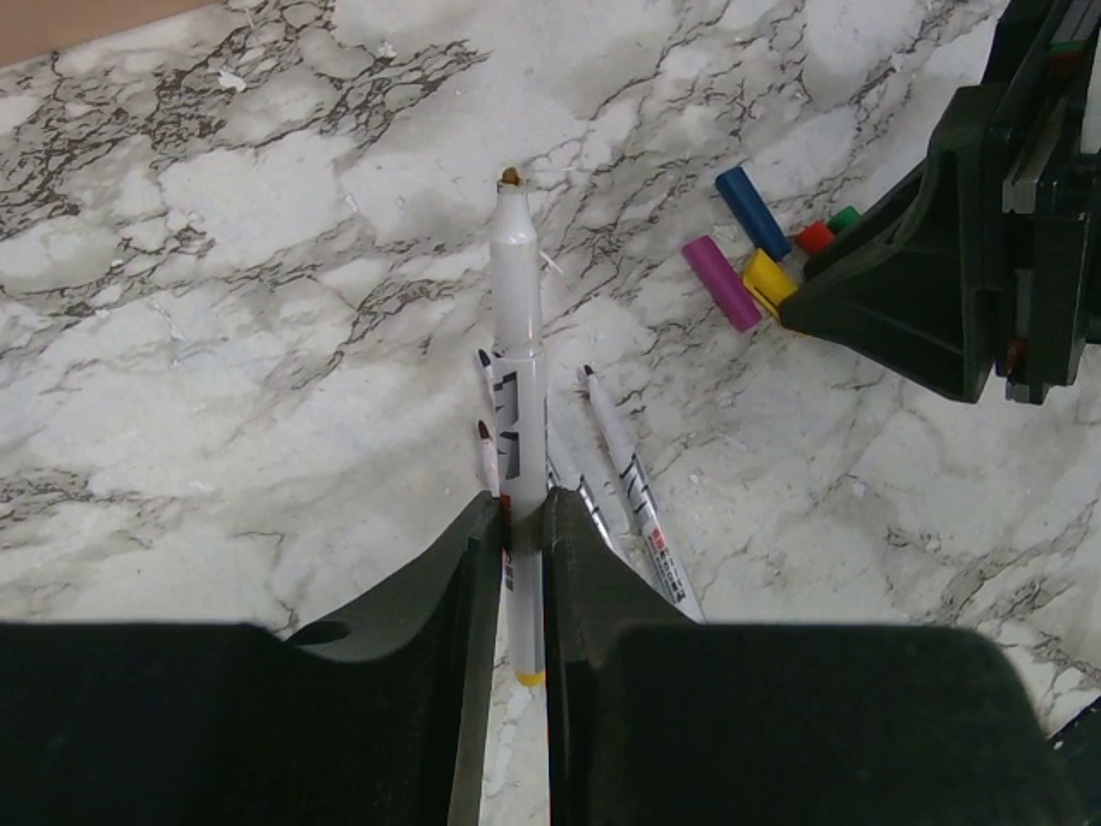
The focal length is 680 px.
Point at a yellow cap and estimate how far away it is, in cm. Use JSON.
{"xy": [769, 284], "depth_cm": 27.1}
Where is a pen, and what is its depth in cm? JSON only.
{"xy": [513, 241], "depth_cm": 11.0}
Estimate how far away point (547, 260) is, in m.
0.258
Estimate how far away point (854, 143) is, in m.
0.294
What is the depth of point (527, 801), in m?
0.249
